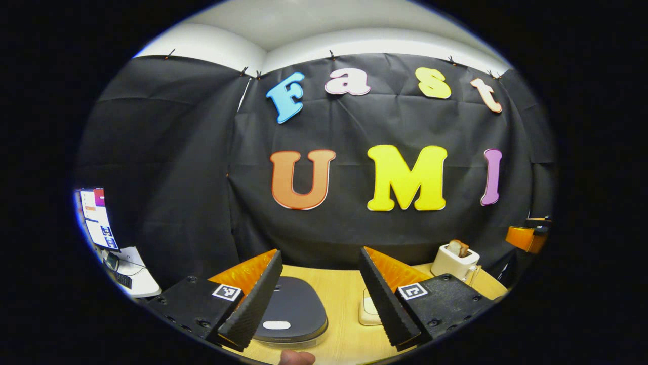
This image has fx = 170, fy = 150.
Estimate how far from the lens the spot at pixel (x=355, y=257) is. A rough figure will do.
The distance from the camera to the spot at pixel (x=355, y=257) is 61 centimetres.

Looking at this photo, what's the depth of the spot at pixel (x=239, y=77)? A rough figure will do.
The depth of the spot at pixel (x=239, y=77) is 78 centimetres.

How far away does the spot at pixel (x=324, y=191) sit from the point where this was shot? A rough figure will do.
The image puts the spot at pixel (x=324, y=191) at a depth of 65 centimetres.

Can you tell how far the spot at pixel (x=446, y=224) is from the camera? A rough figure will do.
Relative to the camera, the spot at pixel (x=446, y=224) sits at a depth of 49 centimetres.

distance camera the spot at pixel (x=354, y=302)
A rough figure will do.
The estimated depth of the spot at pixel (x=354, y=302) from the camera is 40 centimetres.

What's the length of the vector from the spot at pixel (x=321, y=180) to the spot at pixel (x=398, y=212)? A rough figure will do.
Between the spot at pixel (x=321, y=180) and the spot at pixel (x=398, y=212), the distance is 34 centimetres.

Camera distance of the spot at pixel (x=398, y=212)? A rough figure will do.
The z-distance from the camera to the spot at pixel (x=398, y=212) is 56 centimetres.

